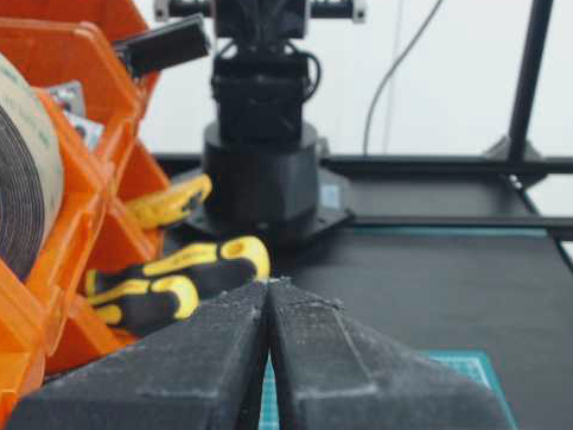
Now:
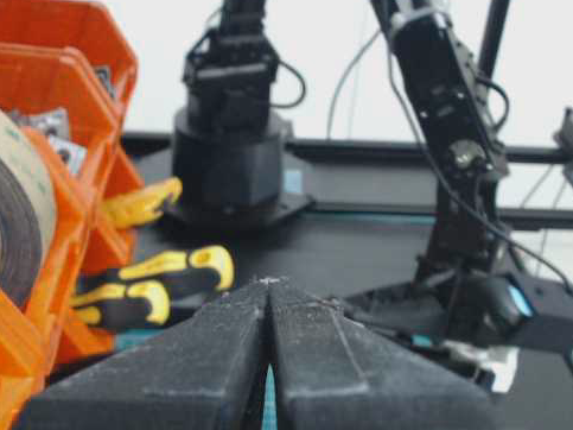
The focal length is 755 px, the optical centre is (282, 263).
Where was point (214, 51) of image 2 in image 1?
[241, 57]
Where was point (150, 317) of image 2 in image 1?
[177, 314]
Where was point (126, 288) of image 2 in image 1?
[150, 283]
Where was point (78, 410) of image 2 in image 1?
on the gripper
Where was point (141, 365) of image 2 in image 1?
on the gripper
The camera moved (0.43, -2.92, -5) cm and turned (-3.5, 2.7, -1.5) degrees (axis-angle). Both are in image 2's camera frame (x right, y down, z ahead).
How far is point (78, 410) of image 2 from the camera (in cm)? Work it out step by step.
In image 1: it moves with the camera, so can't triangulate
Depth ≈ 5.7 cm
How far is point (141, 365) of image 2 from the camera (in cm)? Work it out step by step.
In image 1: it moves with the camera, so can't triangulate
Depth ≈ 7.0 cm
